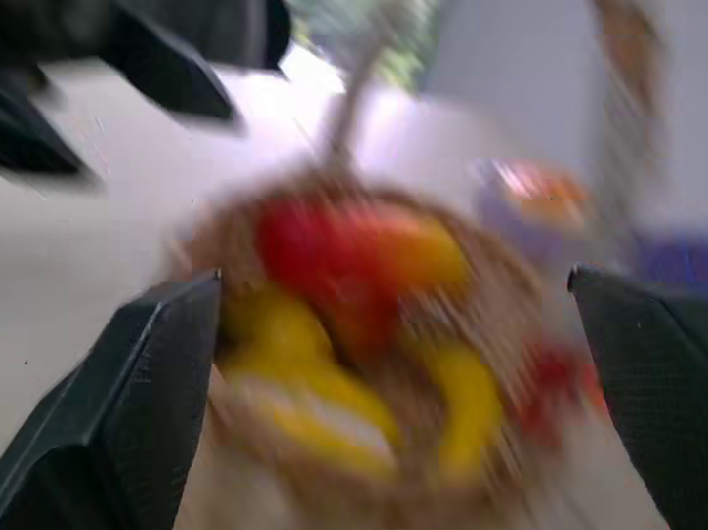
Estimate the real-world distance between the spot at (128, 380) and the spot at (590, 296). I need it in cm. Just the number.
8.0

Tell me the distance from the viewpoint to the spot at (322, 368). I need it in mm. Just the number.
241

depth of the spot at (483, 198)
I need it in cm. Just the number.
45.7

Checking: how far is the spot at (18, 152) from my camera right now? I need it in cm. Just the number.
12.7

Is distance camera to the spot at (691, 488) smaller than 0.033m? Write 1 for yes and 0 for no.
0

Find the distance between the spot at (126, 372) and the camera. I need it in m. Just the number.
0.062

